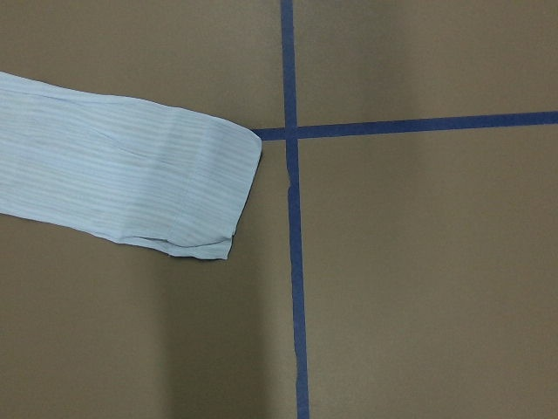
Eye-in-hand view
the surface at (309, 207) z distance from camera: 13.0 inches
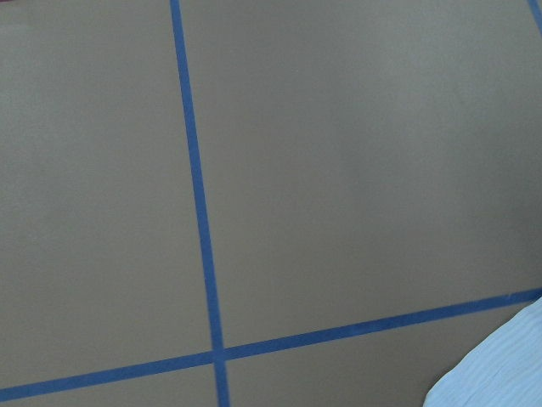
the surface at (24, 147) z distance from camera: 15.1 inches
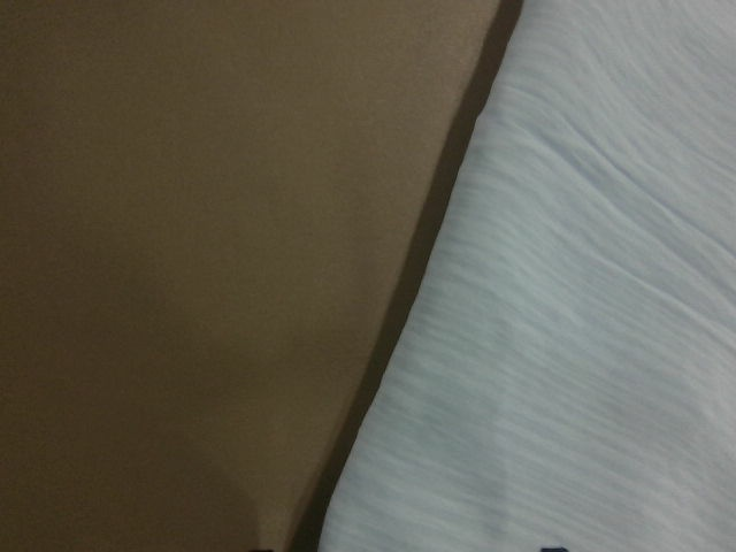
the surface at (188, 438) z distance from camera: 5.6 inches
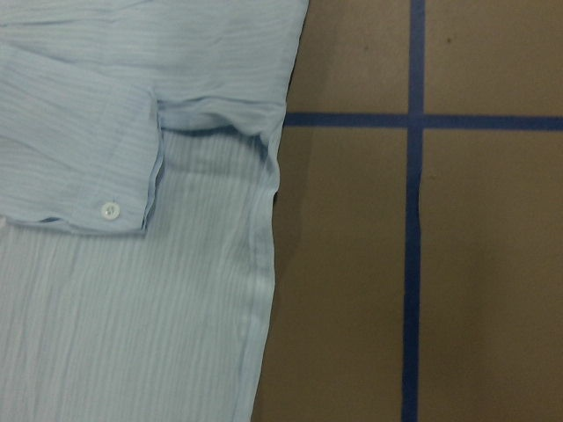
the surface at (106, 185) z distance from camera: 11.0 inches
